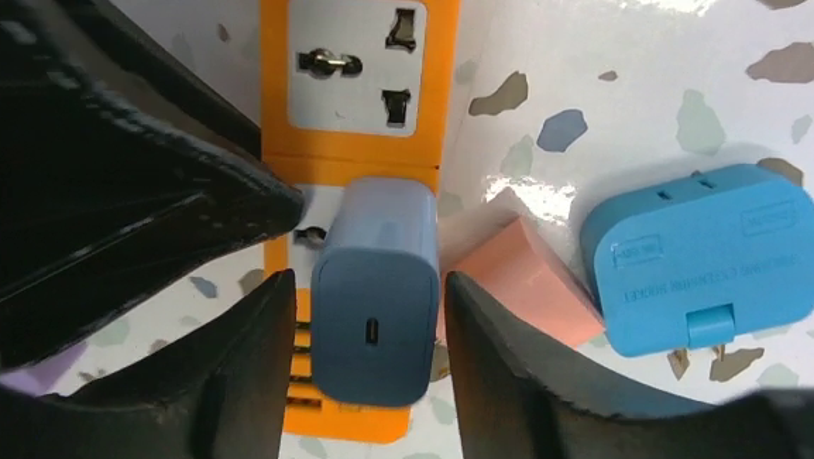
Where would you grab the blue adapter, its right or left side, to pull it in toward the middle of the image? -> left
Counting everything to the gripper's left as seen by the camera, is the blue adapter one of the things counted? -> no
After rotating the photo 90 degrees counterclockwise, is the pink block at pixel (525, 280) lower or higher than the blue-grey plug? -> higher
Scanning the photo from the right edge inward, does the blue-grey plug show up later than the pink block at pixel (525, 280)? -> yes
